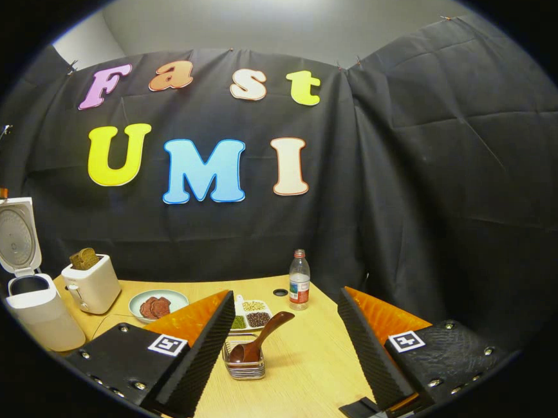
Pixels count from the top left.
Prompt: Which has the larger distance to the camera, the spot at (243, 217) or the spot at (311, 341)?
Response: spot at (243, 217)

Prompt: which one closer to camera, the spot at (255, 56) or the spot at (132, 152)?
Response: spot at (132, 152)

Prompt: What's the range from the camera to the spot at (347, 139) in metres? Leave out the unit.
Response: 0.971

